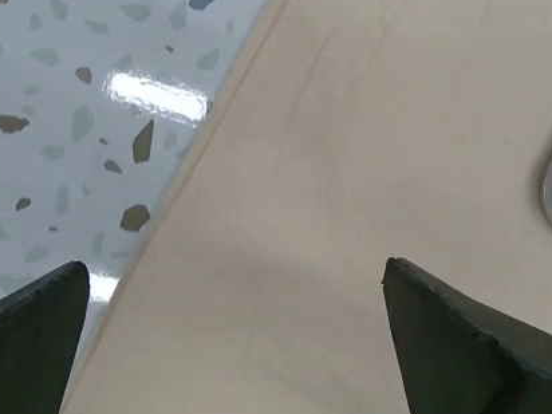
Less than 0.4 meters from the camera: is that where pixel (24, 125) is? True or false?
true
From the camera, how far is pixel (339, 215), in m?
0.314 meters
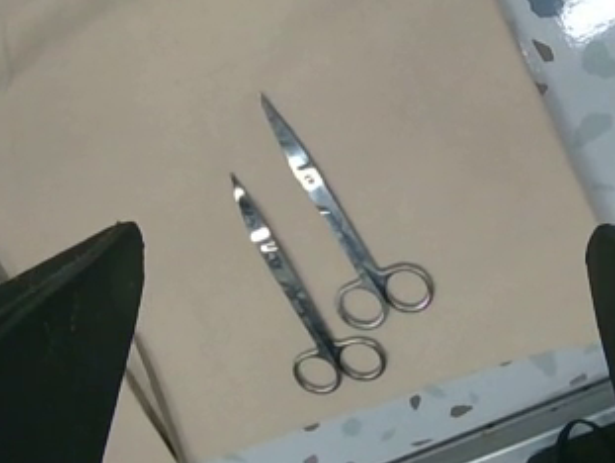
Less than 0.2 meters from the camera: is that where pixel (279, 22) is? True or false?
false
From the camera, how far is pixel (279, 246), in m?
0.404 meters
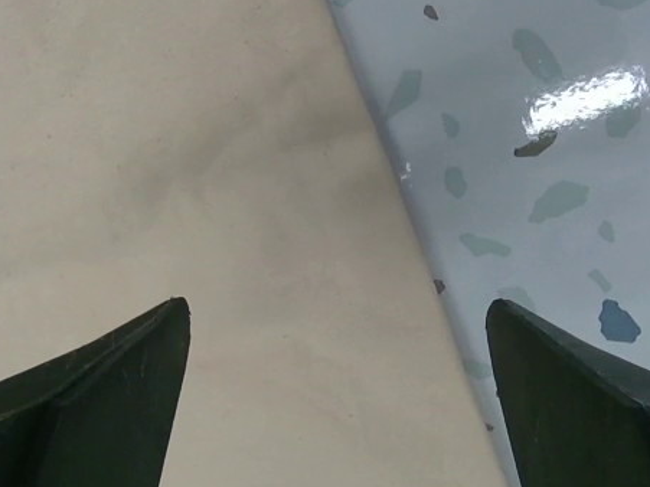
Less than 0.2 meters from the camera: is that where pixel (163, 486) is? True or false?
false
From the camera, how far is pixel (231, 16), in m?
0.176 meters
